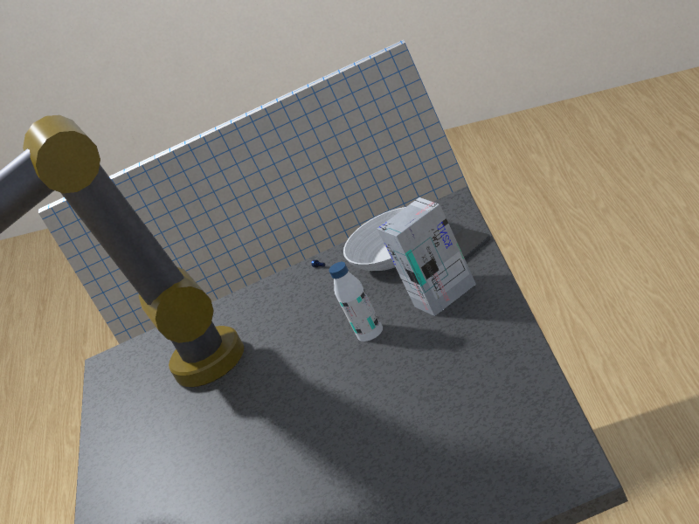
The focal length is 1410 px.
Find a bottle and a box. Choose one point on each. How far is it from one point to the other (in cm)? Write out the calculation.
Bottle: at (355, 303), depth ~ 234.6 cm
Box: at (426, 256), depth ~ 232.2 cm
Gap in the image plane ~ 14.2 cm
Depth gap = 234.6 - 232.2 = 2.4 cm
Distance = sqrt(gap in the image plane**2 + depth gap**2) = sqrt(14.2**2 + 2.4**2) = 14.4 cm
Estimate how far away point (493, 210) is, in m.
4.478
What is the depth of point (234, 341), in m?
2.500
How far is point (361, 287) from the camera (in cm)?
235.1
